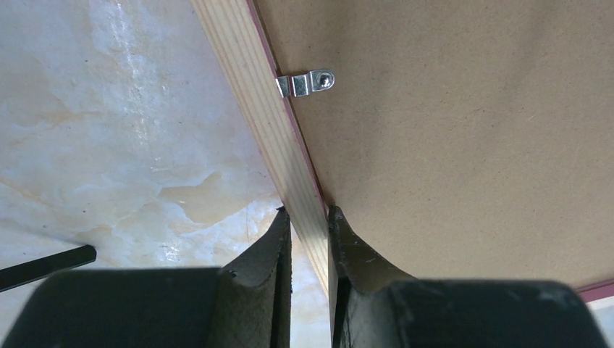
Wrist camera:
From the lens, the surface at (158, 102) is about 0.121m away.
When the surface at (72, 170) and the surface at (140, 330) are compared by camera distance, the farther is the surface at (72, 170).
The estimated depth of the surface at (264, 206) from the camera is 0.157m.
In this image, the depth of the surface at (213, 138) is roughly 0.132m.
The distance from the camera to the surface at (202, 112) comes out to 0.125m.
The camera is separated from the surface at (110, 174) by 0.136m.
